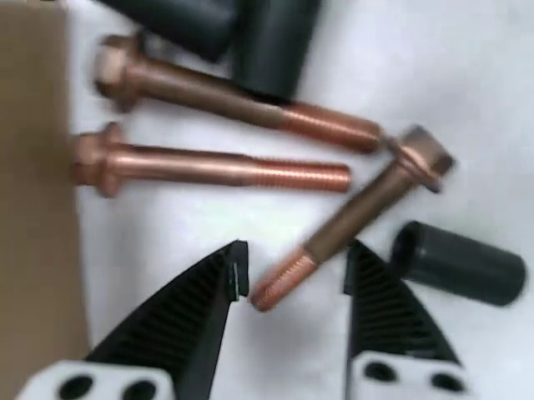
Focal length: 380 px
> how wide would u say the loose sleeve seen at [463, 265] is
1.8cm
